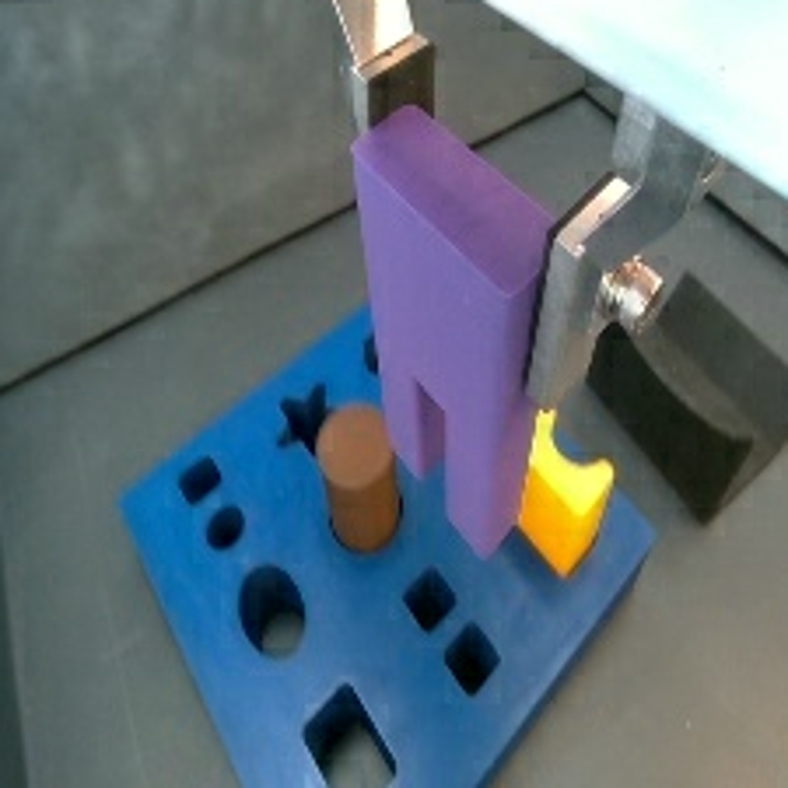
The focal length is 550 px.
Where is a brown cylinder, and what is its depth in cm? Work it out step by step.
Position in the image: (355, 460)
Opposite edges: (327, 486), (395, 471)
Size in pixels = √((395 - 327)² + (486 - 471)²) = 70 px
Real size ≈ 3.5 cm
Distance = focal length · real size / size in pixels = 550 · 3.5 / 70 = 27.5 cm
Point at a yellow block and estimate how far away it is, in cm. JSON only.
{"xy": [565, 502], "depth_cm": 27.1}
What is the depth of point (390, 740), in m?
0.264
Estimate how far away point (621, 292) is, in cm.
11.3
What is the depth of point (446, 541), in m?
0.315
